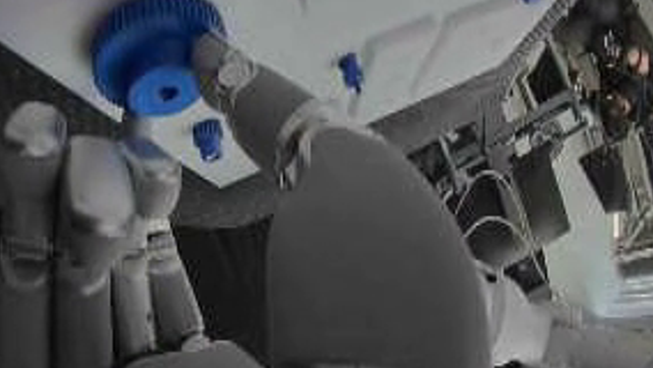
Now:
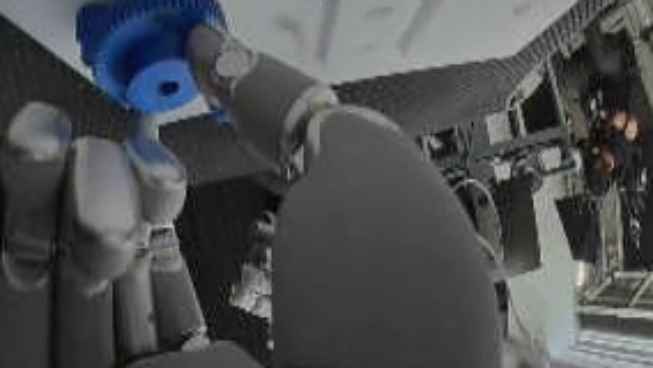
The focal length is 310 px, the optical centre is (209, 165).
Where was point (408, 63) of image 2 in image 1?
[416, 98]
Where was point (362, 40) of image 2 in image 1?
[380, 97]
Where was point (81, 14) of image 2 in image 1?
[197, 130]
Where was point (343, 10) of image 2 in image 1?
[367, 87]
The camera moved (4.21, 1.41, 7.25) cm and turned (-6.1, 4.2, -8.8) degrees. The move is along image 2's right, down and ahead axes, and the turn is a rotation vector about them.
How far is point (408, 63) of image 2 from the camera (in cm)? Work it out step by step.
Match in image 1: (416, 98)
Lens distortion: too large to triangulate
Estimated depth ~ 23.1 cm
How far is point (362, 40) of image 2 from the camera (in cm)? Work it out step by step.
Match in image 1: (380, 97)
Lens distortion: too large to triangulate
Estimated depth ~ 18.9 cm
